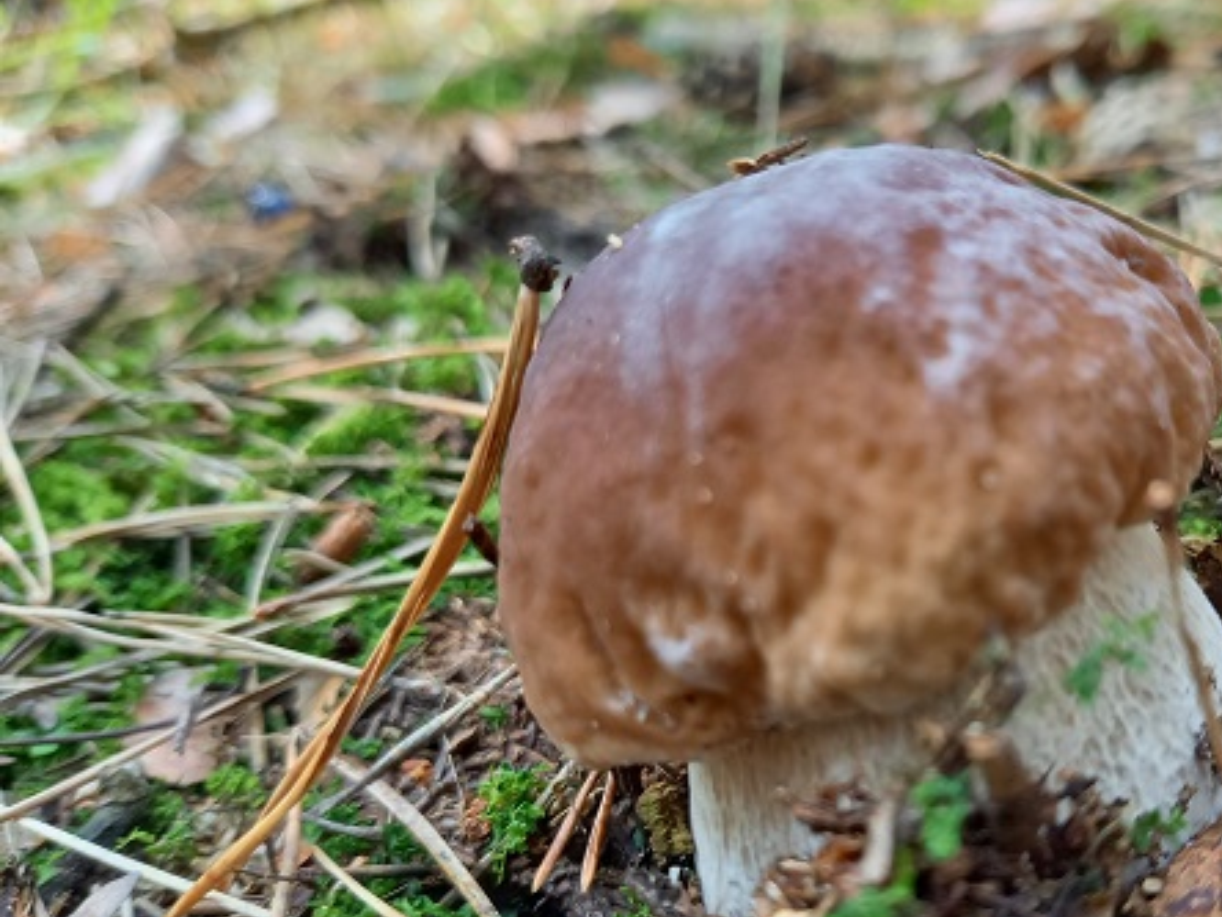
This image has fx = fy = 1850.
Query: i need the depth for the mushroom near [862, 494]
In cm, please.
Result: 13.7 centimeters.
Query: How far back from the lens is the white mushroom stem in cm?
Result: 15.7 centimeters.
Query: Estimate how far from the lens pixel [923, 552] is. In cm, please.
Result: 13.6 centimeters.
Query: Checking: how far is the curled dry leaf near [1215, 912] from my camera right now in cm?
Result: 15.2 centimeters.
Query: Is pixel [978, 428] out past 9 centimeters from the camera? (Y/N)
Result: Y.
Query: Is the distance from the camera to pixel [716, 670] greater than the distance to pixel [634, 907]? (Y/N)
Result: N.
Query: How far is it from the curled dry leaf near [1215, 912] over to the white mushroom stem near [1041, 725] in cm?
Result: 2.1 centimeters.
